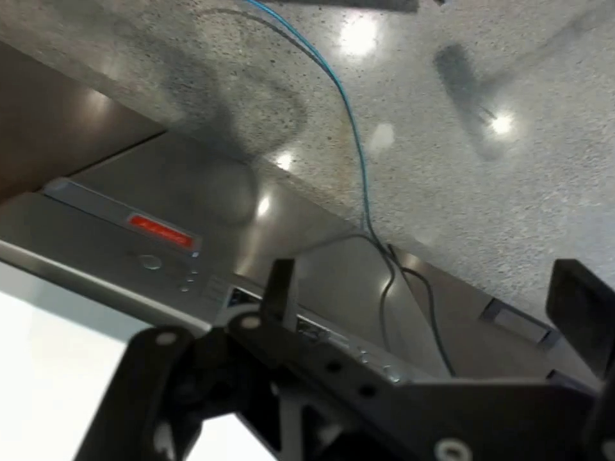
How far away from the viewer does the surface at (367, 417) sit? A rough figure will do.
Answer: 8 centimeters
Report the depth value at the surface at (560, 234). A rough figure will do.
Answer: 126 centimeters
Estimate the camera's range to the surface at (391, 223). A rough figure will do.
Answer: 126 centimeters
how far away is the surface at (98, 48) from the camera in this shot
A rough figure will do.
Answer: 114 centimeters
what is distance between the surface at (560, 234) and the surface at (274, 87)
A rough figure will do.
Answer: 87 centimeters
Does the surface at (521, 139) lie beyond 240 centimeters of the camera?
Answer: no
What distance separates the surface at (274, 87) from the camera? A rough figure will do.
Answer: 116 centimeters
